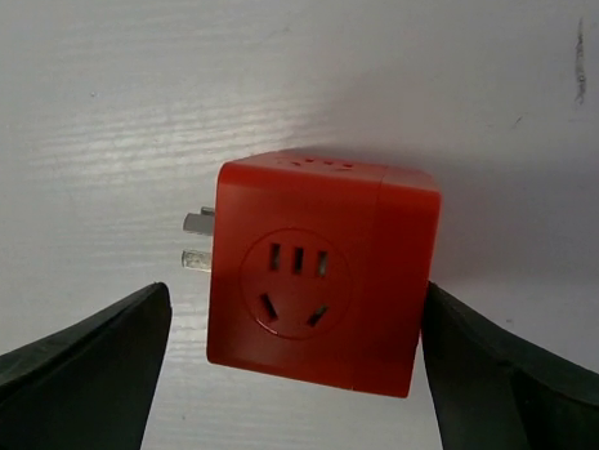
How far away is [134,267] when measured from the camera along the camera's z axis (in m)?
0.205

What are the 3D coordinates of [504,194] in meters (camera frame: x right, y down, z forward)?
(0.070, -0.011, 0.172)

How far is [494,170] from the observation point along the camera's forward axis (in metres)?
0.171

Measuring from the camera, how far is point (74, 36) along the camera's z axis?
190mm

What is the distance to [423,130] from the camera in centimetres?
17.2

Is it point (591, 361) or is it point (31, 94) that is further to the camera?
point (31, 94)

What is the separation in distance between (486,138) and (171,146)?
113mm

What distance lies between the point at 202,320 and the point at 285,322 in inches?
3.12

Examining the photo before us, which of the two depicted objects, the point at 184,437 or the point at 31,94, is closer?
the point at 31,94

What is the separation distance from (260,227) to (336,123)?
64 millimetres

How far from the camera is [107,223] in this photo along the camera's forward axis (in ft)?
0.667

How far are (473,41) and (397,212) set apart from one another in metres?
0.075

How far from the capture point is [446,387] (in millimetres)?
115

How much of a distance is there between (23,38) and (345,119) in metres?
0.127

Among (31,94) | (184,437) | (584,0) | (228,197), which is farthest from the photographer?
(184,437)

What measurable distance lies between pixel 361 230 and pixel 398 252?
11 millimetres

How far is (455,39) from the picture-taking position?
164 millimetres

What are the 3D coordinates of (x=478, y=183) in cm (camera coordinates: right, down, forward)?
(6.2, -1.4, 17.2)

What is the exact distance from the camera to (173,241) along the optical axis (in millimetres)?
200

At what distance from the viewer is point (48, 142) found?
7.91 inches

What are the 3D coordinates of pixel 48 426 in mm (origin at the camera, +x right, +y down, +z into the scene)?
(-41, 33, 82)

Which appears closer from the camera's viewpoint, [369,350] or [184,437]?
[369,350]

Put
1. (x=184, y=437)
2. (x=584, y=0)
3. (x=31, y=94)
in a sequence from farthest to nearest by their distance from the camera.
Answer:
(x=184, y=437) → (x=31, y=94) → (x=584, y=0)
